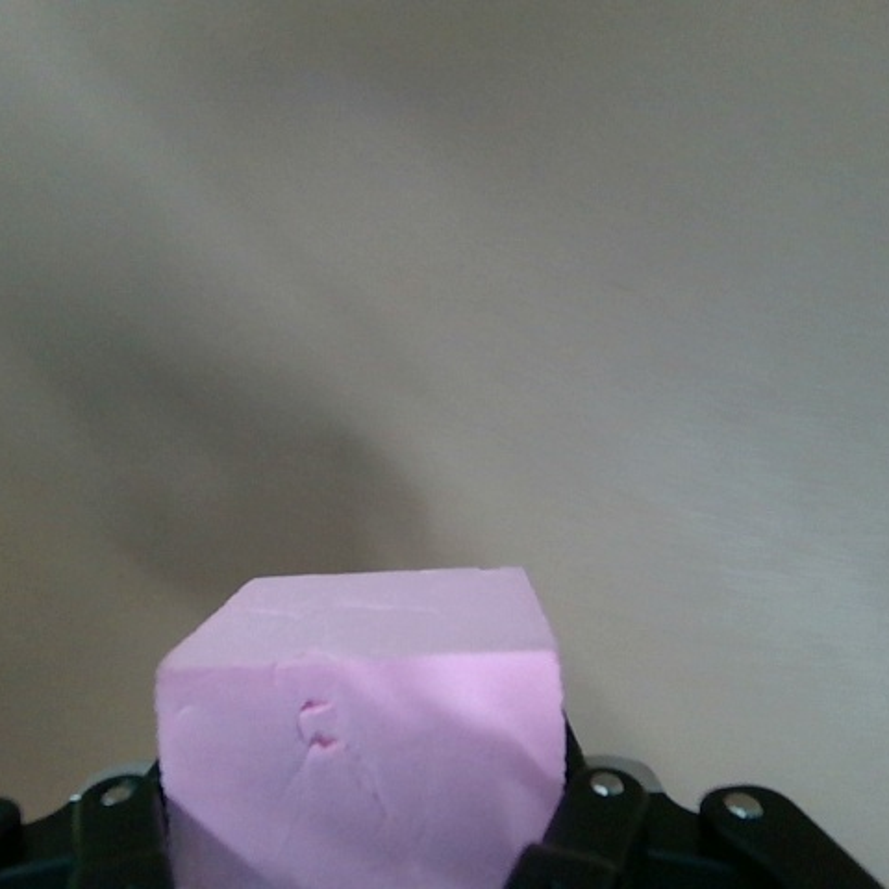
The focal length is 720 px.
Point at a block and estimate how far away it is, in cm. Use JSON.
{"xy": [362, 730], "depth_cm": 11.7}
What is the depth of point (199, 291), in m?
0.267
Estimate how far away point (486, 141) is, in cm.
25.6
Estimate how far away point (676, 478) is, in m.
0.253
